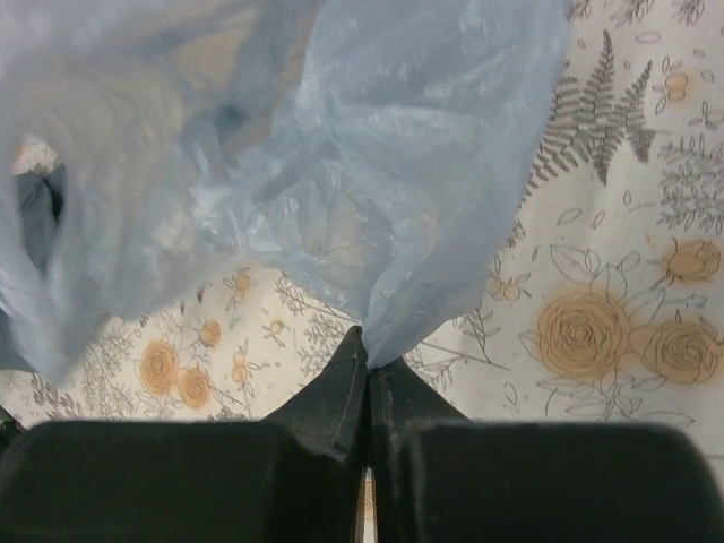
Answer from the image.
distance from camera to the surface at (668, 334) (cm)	20.8
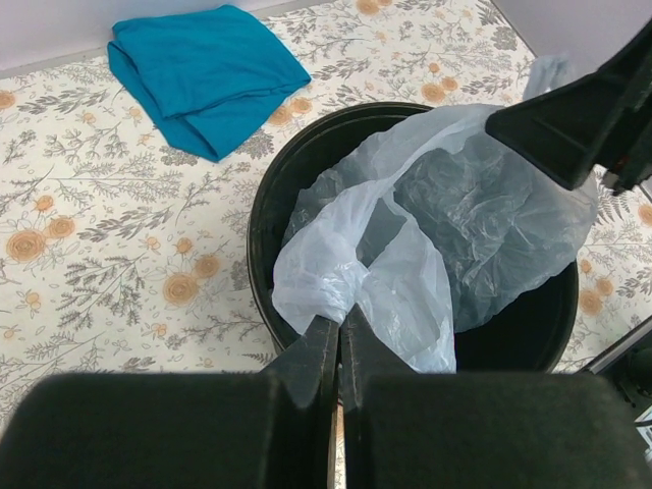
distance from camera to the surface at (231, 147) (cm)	60.8
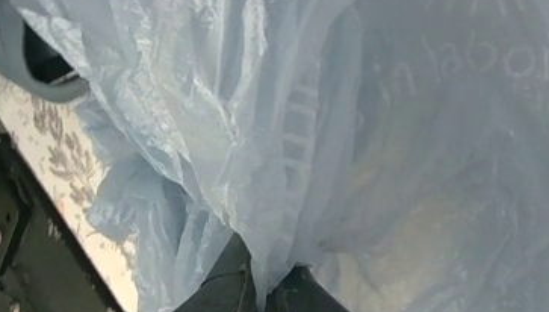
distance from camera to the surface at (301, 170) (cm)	12.3
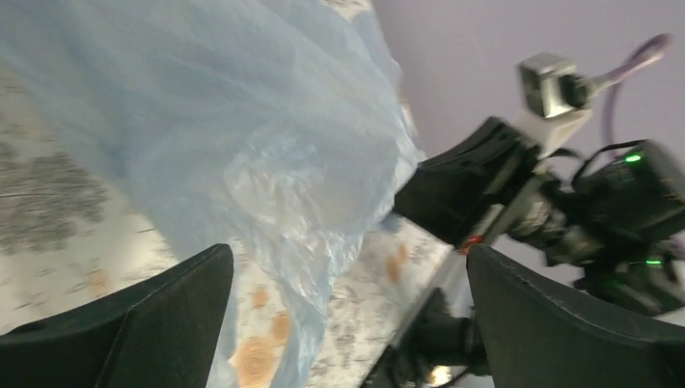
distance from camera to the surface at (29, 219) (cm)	24.2
